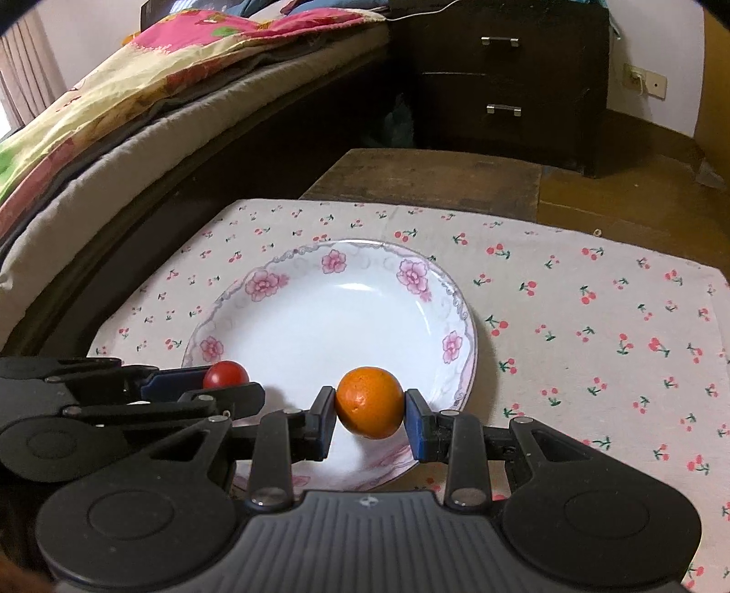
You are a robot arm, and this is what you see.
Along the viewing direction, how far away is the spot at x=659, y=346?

0.169 meters from the camera.

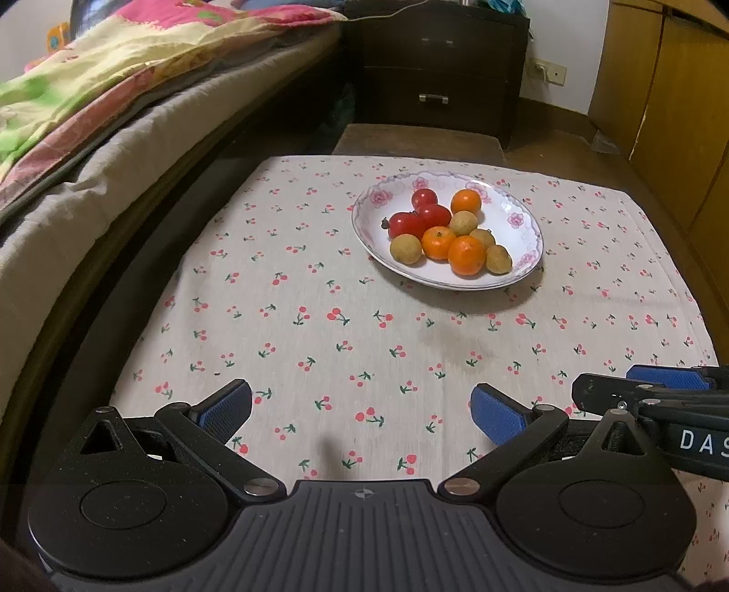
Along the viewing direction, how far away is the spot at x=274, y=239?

0.337 meters from the camera.

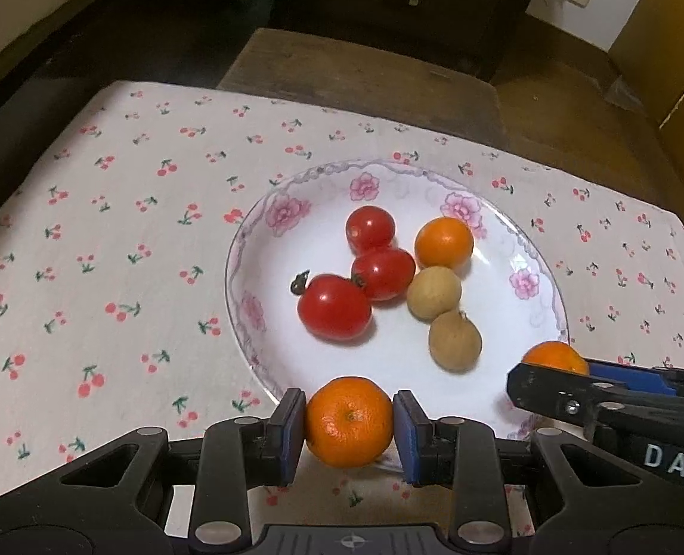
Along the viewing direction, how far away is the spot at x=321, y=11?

0.870 meters from the camera.

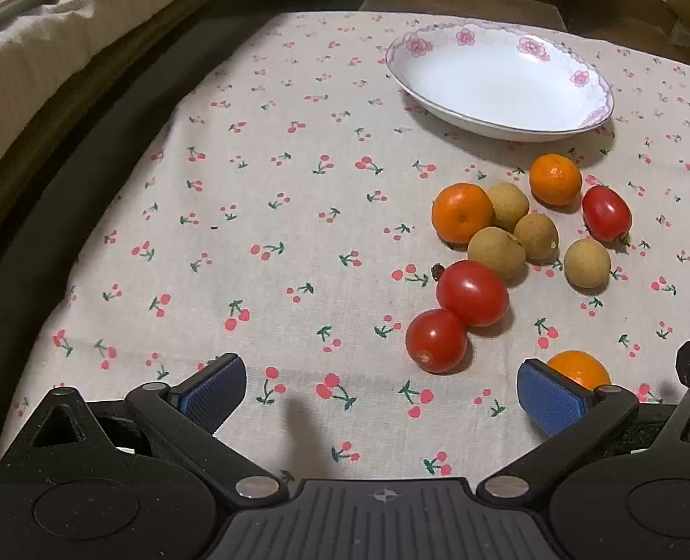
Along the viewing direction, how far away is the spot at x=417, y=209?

0.249 meters from the camera.

